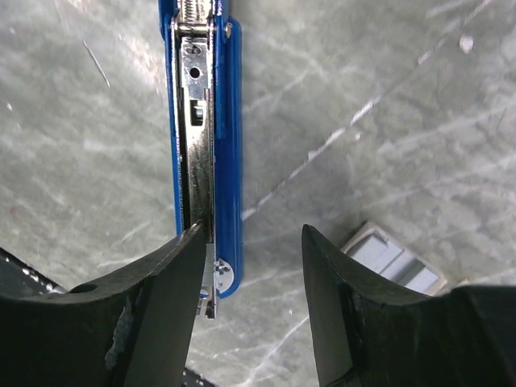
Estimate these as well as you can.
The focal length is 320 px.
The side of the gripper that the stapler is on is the left.
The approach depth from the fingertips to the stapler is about 4.3 centimeters.
